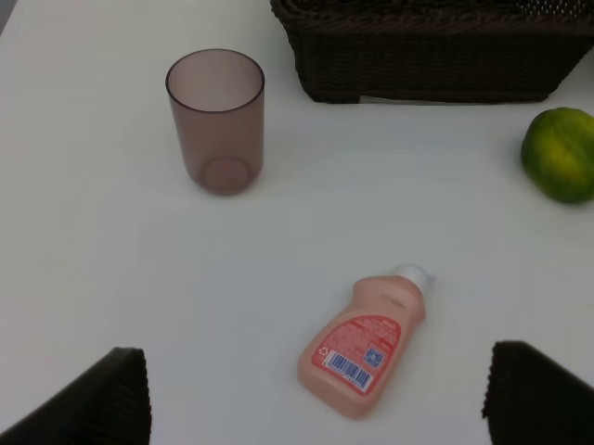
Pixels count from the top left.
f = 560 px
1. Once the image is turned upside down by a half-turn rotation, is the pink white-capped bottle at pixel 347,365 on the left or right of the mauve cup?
left
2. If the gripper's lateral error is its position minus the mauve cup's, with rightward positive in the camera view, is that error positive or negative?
positive
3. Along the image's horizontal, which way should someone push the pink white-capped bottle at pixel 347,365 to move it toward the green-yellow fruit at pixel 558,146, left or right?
right
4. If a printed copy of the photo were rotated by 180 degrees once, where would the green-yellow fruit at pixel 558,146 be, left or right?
left
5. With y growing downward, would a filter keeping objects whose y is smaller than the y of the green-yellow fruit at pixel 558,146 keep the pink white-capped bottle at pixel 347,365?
no
